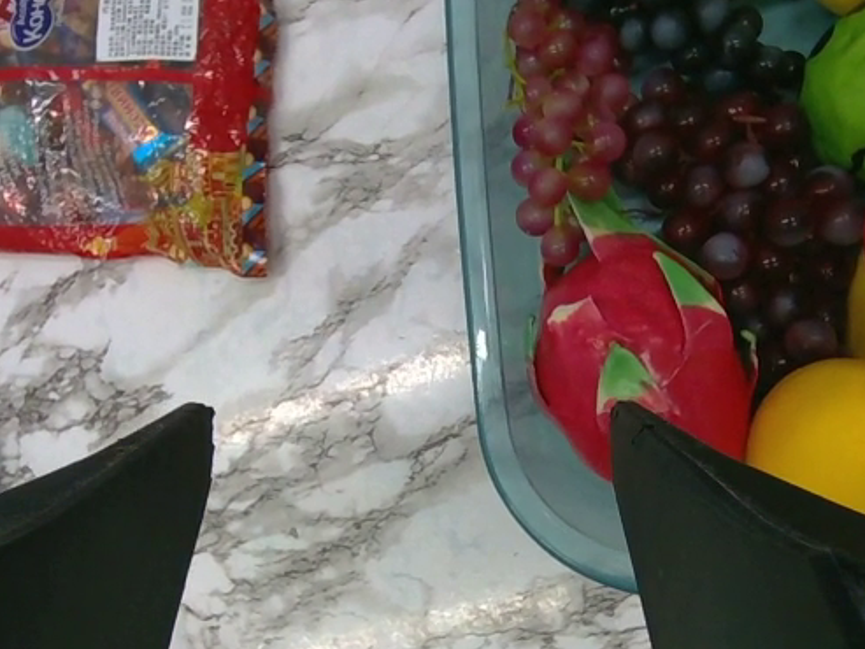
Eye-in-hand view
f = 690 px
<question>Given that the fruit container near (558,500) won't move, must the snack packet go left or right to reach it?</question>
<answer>right</answer>
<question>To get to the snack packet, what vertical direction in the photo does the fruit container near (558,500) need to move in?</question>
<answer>up</answer>
